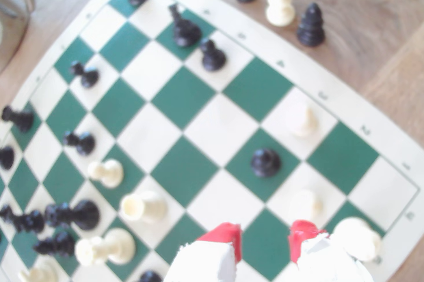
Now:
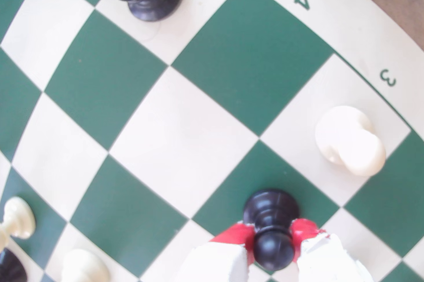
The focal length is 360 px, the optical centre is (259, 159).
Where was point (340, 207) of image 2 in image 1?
[303, 160]
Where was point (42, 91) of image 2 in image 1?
[148, 101]
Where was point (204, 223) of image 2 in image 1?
[230, 170]
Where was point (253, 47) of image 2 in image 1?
[258, 84]
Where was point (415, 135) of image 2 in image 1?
[341, 122]
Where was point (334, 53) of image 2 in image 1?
[295, 86]
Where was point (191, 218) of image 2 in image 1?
[223, 167]
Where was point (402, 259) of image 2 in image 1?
[347, 197]
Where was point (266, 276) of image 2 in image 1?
[263, 204]
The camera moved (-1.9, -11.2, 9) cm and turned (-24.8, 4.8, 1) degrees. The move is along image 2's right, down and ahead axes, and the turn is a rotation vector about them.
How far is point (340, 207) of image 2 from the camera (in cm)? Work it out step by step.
Match in image 1: (303, 160)
Lens distortion: small
With the camera's turn undone = (303, 160) rotated by (24.8, -4.8, -1) degrees = (274, -6)
Parallax in y = -6 - 207 = -213 px
Pixels from centre = -6 - 159 = -165 px
Depth = (focal length · move down - pixels from centre · move ahead) / parallax = (360 · (-11.2) - (-165) · 9) / (-213) = (-4032 - (-1485)) / (-213) = -2547 / (-213) = 12.0 cm
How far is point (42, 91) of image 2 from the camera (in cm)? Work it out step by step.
Match in image 1: (148, 101)
Lens distortion: too large to triangulate
Estimated depth ≈ 10.8 cm
